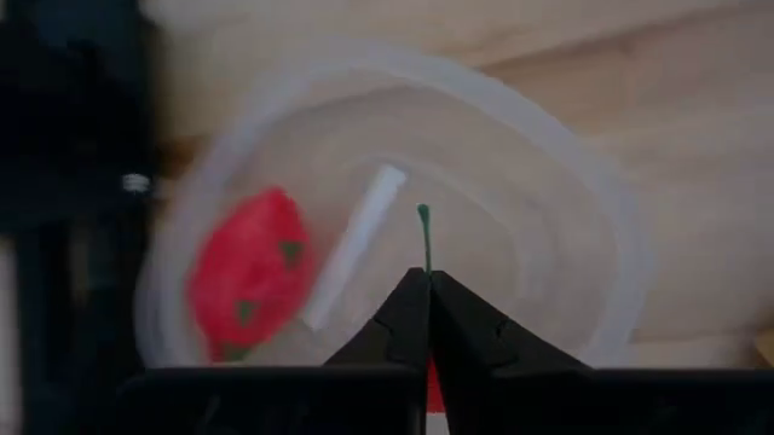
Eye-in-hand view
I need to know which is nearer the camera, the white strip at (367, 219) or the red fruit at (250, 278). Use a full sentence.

Of the two, the white strip at (367, 219) and the red fruit at (250, 278), the one nearest the camera is the red fruit.

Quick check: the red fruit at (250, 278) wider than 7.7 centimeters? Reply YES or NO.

NO

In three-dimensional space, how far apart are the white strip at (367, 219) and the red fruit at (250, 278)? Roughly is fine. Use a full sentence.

From the white strip at (367, 219) to the red fruit at (250, 278) it is 0.06 meters.

